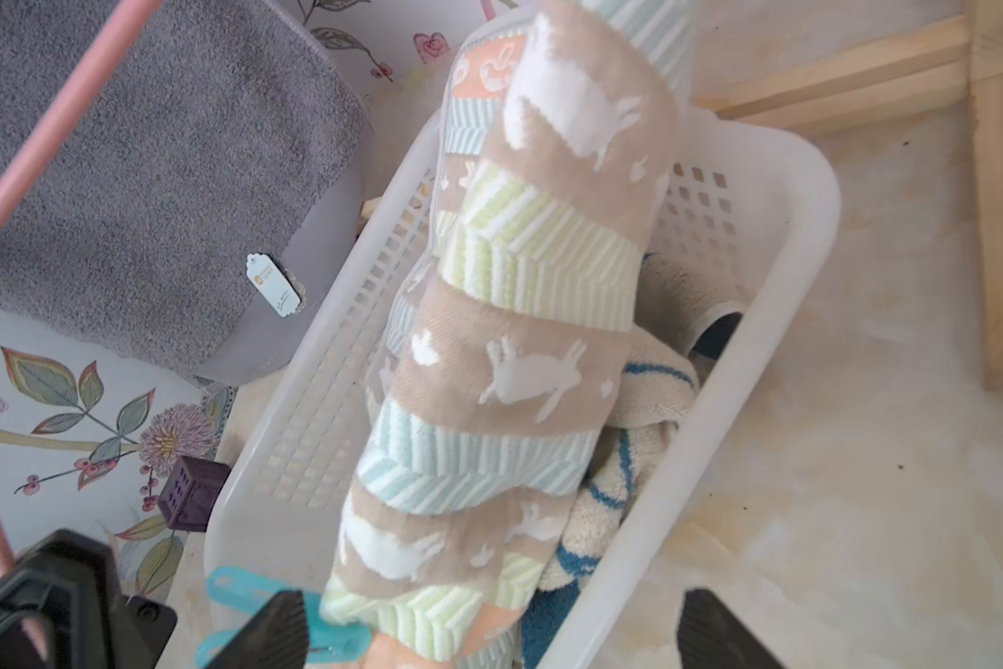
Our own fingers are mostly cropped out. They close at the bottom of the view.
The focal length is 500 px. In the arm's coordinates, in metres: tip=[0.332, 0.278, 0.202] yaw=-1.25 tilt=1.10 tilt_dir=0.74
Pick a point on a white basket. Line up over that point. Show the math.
White basket: pixel (747, 217)
Where the gripper would land: (753, 631)
Gap right in the picture ≈ 0.048 m
Gap up in the picture ≈ 0.141 m
Picture right, in the arm's axes = (cos(yaw), sin(yaw)) = (cos(-1.25), sin(-1.25)) = (0.315, -0.949)
Picture up, in the arm's axes = (-sin(yaw), cos(yaw)) = (0.949, 0.315)
Move = gap right · picture right + gap up · picture up = 0.048 · (0.315, -0.949) + 0.141 · (0.949, 0.315) = (0.149, -0.001) m
New position = tip + move = (0.332, 0.278) + (0.149, -0.001) = (0.481, 0.277) m
Distance to move = √(0.149² + (-0.001)²) = 0.149 m
Already lined up (within 0.02 m)? 0.149 ≥ 0.02, so no
